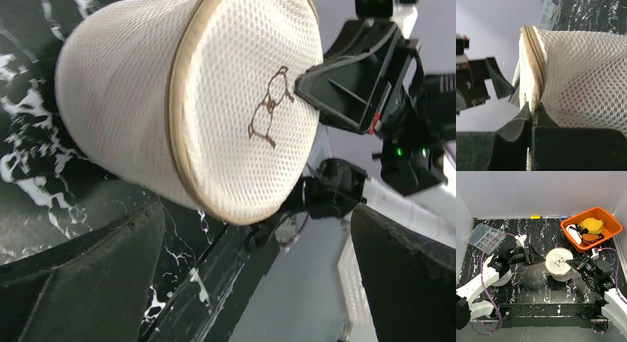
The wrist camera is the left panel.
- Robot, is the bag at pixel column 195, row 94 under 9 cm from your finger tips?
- yes
